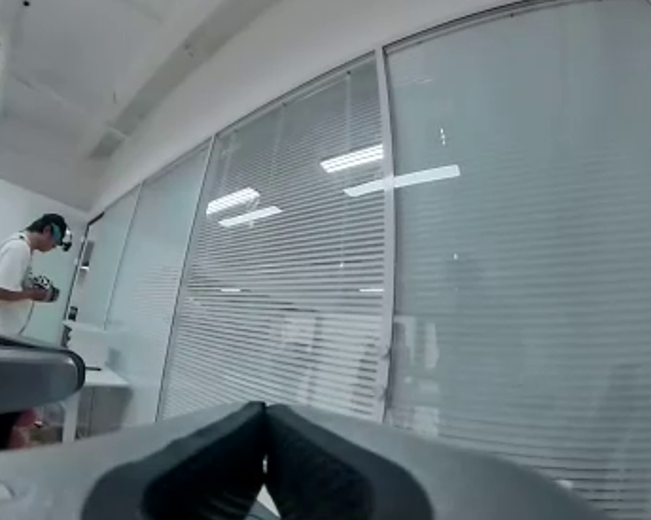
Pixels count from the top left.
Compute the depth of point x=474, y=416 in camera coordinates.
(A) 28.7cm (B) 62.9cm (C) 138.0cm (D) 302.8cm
B
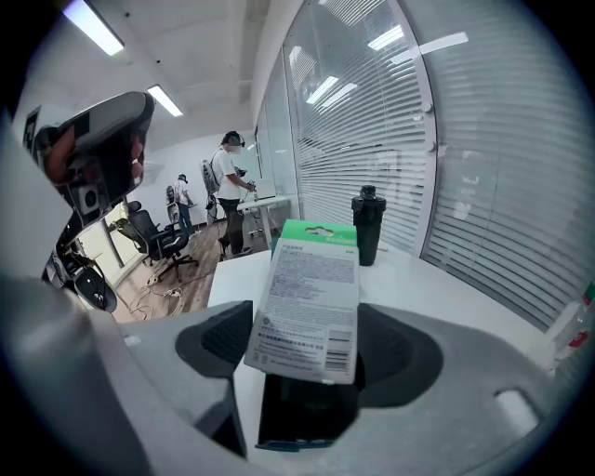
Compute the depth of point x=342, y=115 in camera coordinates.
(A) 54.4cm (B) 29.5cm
A
